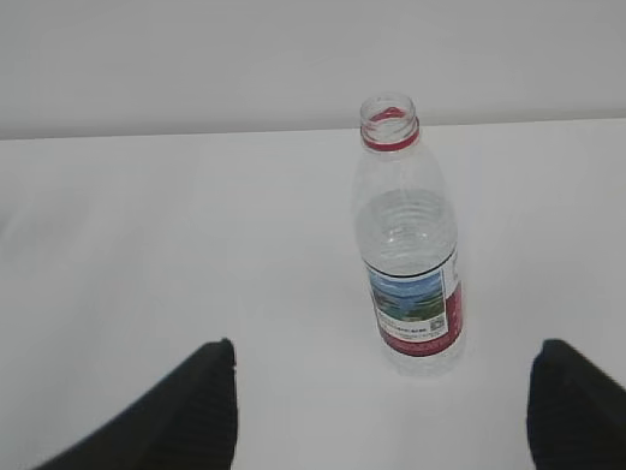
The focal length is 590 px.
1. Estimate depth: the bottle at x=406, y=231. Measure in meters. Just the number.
0.341
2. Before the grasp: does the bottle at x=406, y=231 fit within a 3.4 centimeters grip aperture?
no
